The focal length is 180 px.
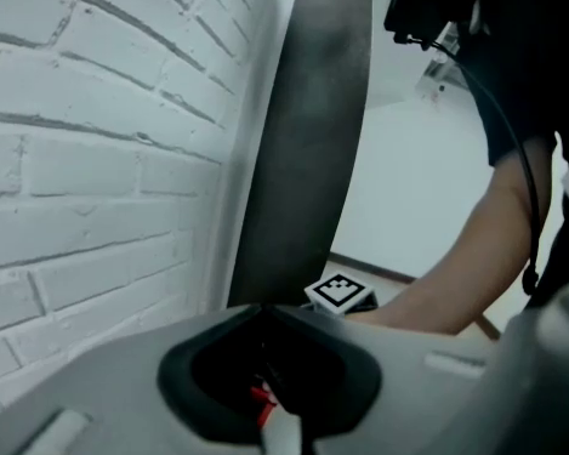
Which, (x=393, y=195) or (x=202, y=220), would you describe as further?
(x=393, y=195)

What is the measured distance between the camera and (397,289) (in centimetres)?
257.6

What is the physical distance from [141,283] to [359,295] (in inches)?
11.53

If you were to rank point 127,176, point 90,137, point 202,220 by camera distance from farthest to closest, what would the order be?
point 202,220 → point 127,176 → point 90,137

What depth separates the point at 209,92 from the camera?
0.731ft

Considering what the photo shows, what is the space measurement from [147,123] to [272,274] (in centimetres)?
35.9

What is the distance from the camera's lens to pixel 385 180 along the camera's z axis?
249.2 cm

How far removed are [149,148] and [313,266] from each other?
347mm

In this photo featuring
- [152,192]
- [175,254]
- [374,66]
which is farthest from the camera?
[374,66]

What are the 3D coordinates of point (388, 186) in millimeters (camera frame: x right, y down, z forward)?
(1505, -566, 2482)

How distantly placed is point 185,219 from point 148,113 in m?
0.17

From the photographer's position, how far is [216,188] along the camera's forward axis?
32.5cm

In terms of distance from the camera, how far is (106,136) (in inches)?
4.47

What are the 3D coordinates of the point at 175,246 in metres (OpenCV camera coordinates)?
(-0.177, 0.034, 0.265)

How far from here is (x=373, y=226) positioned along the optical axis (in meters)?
2.66

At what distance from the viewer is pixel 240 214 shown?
387 mm

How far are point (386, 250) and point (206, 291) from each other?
284.9 centimetres

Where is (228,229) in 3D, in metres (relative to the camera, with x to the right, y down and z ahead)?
(-0.118, 0.006, 0.376)

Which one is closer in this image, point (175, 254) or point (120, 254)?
point (120, 254)

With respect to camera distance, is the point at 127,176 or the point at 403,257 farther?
the point at 403,257

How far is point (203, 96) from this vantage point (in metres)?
0.22

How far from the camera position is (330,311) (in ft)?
0.64

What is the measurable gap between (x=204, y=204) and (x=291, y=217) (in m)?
0.17
